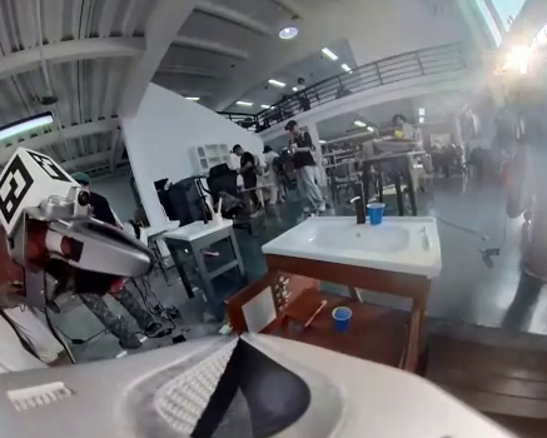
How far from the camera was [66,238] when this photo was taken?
0.11 metres

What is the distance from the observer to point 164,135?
3288 mm

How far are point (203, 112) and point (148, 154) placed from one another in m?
1.89

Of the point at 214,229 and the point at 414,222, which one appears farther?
the point at 214,229

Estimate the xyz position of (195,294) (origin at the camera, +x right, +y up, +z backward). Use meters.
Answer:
(-0.827, -0.816, -1.813)

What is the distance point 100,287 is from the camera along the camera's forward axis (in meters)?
0.15

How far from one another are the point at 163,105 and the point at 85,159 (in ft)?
7.87

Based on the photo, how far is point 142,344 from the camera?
1.13 metres

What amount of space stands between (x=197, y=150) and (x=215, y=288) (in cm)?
338.2

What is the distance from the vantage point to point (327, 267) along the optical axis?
0.59 meters

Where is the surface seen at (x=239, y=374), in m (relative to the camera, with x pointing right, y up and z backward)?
(-0.017, -0.090, -0.087)

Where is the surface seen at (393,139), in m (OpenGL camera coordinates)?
(1.124, 0.748, -1.611)

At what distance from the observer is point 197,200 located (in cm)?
281.2

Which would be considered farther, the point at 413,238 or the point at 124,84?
the point at 124,84

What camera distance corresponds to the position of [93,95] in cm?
170.9

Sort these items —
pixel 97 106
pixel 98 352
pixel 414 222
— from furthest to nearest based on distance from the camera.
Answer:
1. pixel 97 106
2. pixel 98 352
3. pixel 414 222

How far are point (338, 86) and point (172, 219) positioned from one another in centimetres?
540.3

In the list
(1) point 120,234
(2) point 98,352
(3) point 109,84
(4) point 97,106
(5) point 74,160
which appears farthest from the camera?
(5) point 74,160

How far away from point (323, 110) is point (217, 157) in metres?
3.32

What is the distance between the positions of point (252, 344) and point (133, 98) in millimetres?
3291

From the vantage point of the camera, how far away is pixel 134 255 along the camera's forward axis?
0.467 feet

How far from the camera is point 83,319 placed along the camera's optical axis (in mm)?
1454
